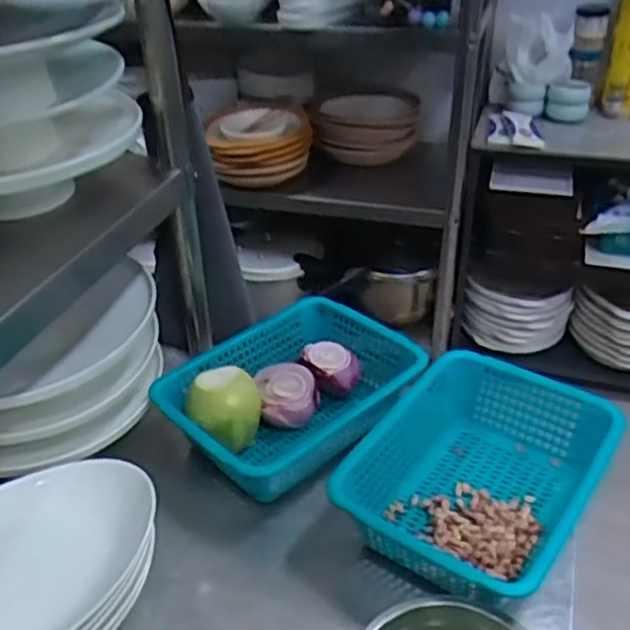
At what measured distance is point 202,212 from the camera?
0.896m

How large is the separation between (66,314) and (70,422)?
136 mm

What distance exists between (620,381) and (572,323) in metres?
0.240

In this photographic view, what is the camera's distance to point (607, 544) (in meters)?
1.662

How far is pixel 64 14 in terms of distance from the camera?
0.686 metres

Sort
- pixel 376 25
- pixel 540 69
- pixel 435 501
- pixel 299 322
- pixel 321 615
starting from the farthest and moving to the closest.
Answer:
pixel 540 69
pixel 376 25
pixel 299 322
pixel 435 501
pixel 321 615

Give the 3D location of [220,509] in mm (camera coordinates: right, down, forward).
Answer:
(-109, 224, 805)

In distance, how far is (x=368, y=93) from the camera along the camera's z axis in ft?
7.486

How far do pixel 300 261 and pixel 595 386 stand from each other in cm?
101.8

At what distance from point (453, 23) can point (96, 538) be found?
1.401 metres

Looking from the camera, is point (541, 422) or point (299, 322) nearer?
point (541, 422)

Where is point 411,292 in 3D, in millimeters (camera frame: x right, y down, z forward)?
(298, -69, 2172)

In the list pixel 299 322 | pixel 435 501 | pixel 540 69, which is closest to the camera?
pixel 435 501

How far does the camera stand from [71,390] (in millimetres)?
774

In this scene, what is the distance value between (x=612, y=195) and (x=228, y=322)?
1.491m

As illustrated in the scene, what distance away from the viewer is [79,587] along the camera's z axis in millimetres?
684

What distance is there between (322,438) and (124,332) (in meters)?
0.278

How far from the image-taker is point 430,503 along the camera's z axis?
780mm

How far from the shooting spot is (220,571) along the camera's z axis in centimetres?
73.5

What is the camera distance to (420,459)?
838mm

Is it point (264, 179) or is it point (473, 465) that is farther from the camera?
point (264, 179)

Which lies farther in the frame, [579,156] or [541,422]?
[579,156]

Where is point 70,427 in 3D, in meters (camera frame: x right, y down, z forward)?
(-0.281, 0.128, 0.796)
